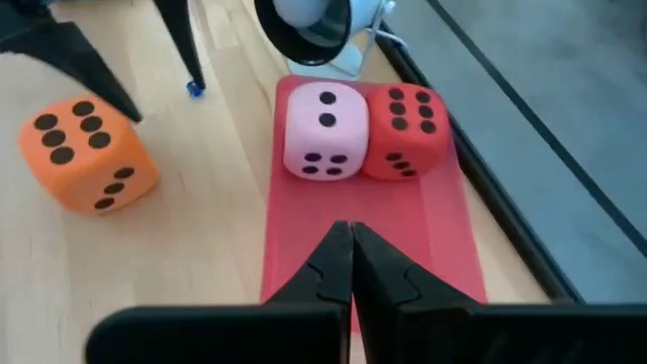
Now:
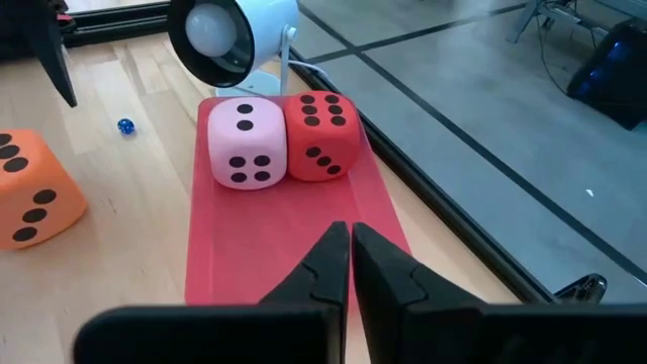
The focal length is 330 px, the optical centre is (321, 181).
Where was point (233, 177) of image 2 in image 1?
[304, 168]
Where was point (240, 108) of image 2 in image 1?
[322, 97]
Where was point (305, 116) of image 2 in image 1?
[393, 117]
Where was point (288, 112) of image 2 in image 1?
[374, 108]
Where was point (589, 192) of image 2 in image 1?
out of view
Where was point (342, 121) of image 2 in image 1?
[431, 128]
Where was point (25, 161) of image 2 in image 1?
[108, 137]
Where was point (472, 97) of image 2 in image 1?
[544, 63]
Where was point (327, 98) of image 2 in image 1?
[417, 96]
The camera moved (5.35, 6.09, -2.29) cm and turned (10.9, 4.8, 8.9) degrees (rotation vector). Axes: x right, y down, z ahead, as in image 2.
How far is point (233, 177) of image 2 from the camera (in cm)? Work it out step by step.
Same point in image 1: (304, 168)
Lens distortion: small
Without the rotation = (304, 168) rotated by (-10.9, -4.8, -8.9) degrees = (279, 236)
Shift in y = 236 - 177 = 59 px
Pixels from centre = 236 - 181 = 55 px
Depth = (focal length × move down - pixels from centre × move ahead) / shift = (330 × 6.09 - 55 × (-2.29)) / 59 = (2009.7 - (-125.95)) / 59 = 2135.65 / 59 = 36.2 cm
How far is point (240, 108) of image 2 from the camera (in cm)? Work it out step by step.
Same point in image 1: (322, 97)
Lens distortion: small
Without the rotation = (322, 97) rotated by (-10.9, -4.8, -8.9) degrees = (287, 164)
Shift in y = 164 - 108 = 56 px
Pixels from centre = 164 - 181 = -17 px
Depth = (focal length × move down - pixels from centre × move ahead) / shift = (330 × 6.09 - (-17) × (-2.29)) / 56 = (2009.7 - 38.93) / 56 = 1970.77 / 56 = 35.2 cm
